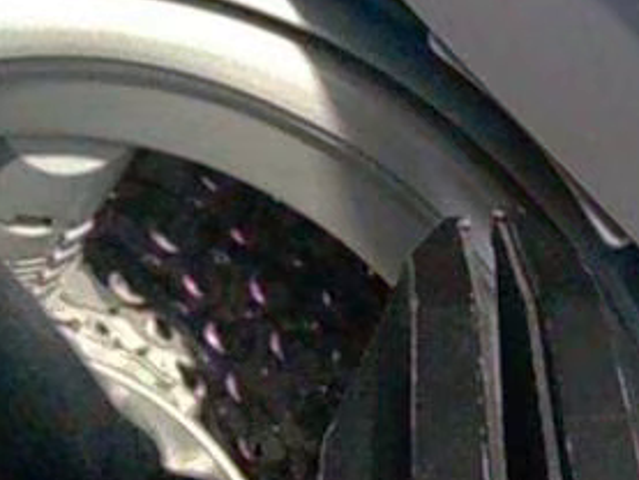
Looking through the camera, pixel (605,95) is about 26.7 centimetres away.
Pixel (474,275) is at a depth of 8.9 centimetres.
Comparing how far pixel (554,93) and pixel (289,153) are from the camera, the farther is pixel (289,153).
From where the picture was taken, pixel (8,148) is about 35.4 centimetres away.
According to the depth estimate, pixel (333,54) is 33.9 centimetres from the camera.
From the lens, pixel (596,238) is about 31.0 centimetres away.
